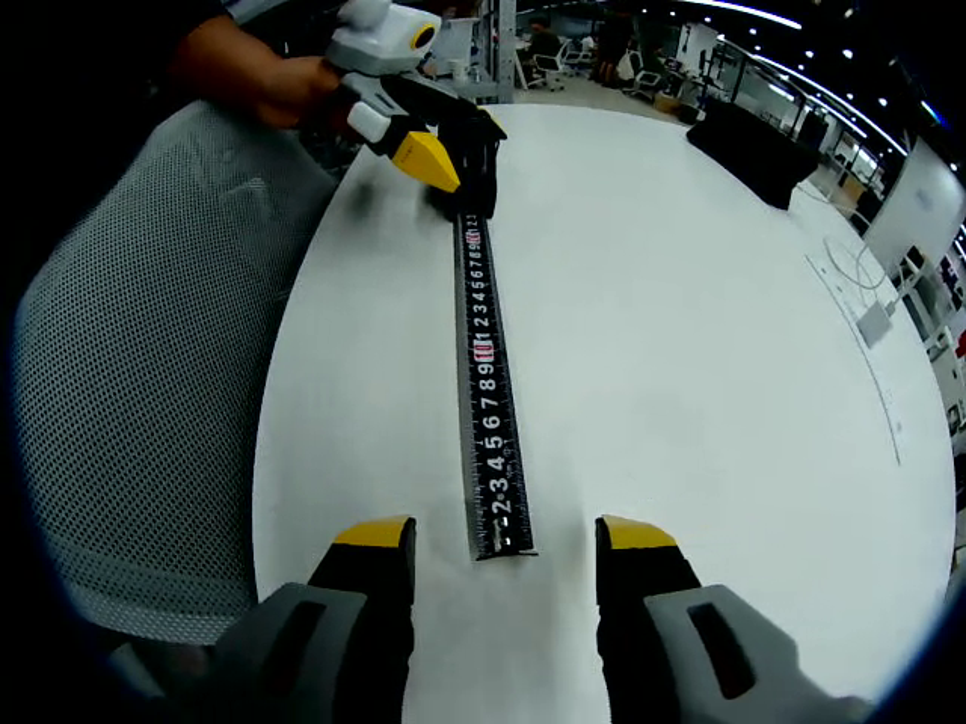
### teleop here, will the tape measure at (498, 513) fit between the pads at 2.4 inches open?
yes

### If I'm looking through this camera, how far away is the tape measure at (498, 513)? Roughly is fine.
5 inches

